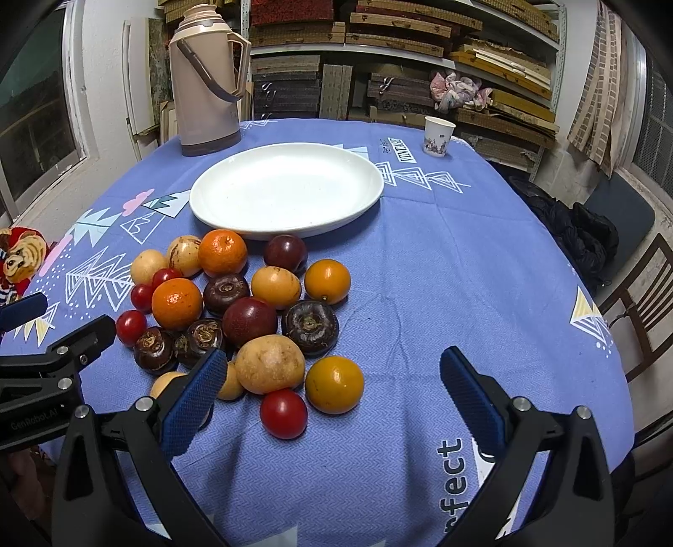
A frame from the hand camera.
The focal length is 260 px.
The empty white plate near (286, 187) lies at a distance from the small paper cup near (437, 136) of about 37 centimeters.
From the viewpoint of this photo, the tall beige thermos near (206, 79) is 36 centimeters away.
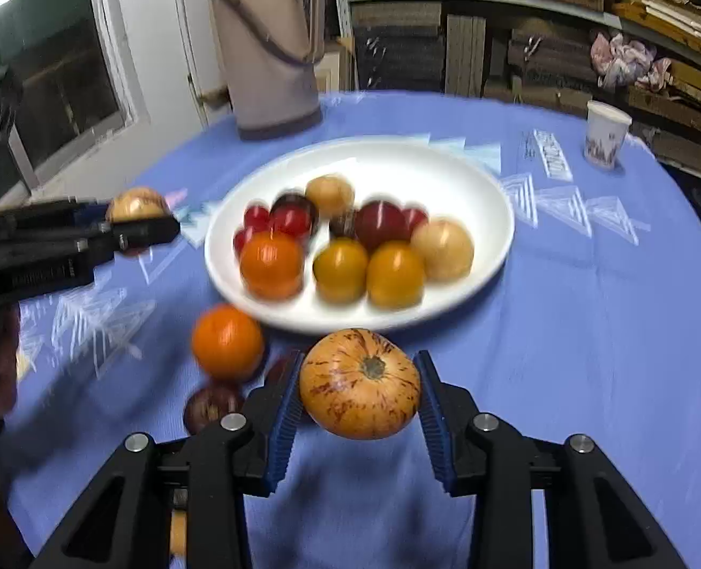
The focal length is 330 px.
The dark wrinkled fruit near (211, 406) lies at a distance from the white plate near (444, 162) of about 30 centimeters.
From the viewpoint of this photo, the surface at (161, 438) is 17 centimeters away.
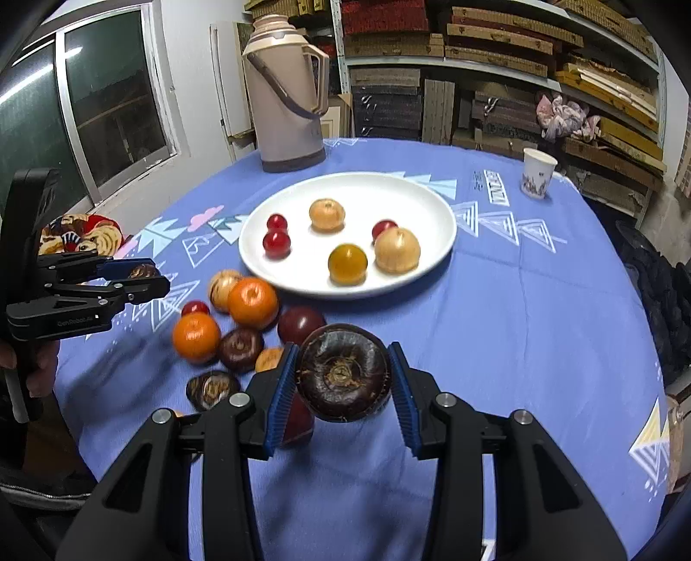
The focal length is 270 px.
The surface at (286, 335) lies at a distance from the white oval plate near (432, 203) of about 25 centimeters.
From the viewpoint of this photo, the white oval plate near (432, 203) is 32 centimeters away.
